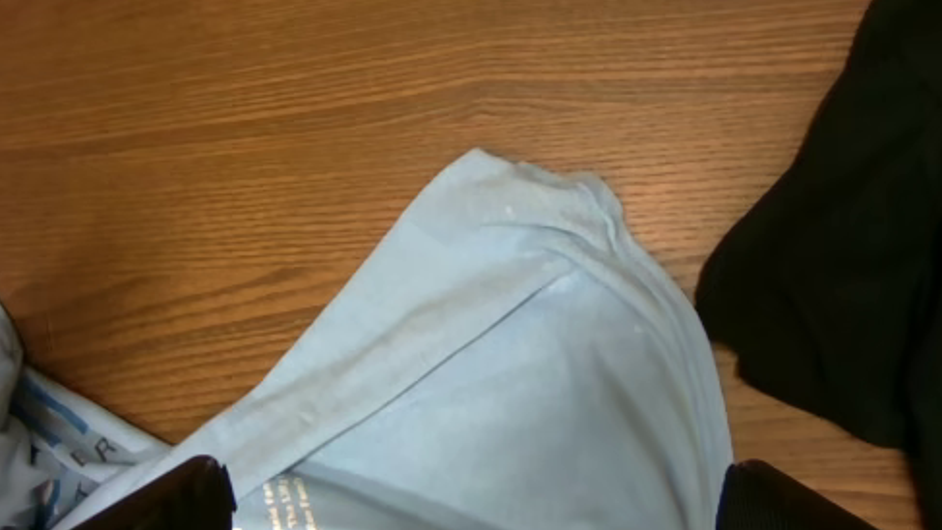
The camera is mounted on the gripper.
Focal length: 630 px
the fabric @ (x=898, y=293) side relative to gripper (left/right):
Right
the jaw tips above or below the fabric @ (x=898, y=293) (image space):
Below
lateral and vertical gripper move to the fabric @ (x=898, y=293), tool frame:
19.5 cm right; 6.1 cm down
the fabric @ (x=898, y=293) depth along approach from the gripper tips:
18.6 cm
